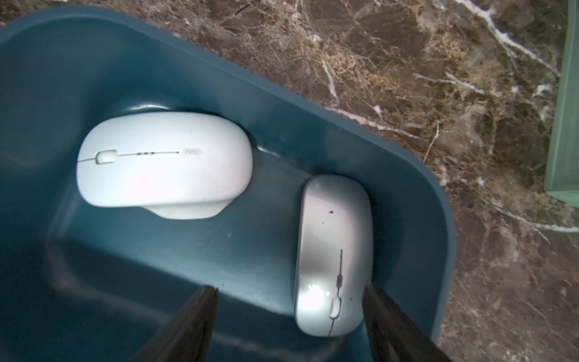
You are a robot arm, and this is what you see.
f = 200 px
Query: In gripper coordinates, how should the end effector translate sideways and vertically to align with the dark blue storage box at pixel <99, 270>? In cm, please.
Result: 13.1 cm to the left, then 2.6 cm down
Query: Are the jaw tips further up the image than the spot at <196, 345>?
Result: yes
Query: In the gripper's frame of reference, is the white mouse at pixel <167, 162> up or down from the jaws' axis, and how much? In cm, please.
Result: 4.2 cm up
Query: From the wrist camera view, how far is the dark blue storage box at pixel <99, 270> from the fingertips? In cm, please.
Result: about 13.8 cm
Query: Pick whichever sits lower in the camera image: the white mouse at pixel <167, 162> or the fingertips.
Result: the fingertips
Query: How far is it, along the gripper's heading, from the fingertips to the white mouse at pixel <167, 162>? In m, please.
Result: about 0.052 m
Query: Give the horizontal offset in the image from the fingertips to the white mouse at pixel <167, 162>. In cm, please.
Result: 7.4 cm to the left
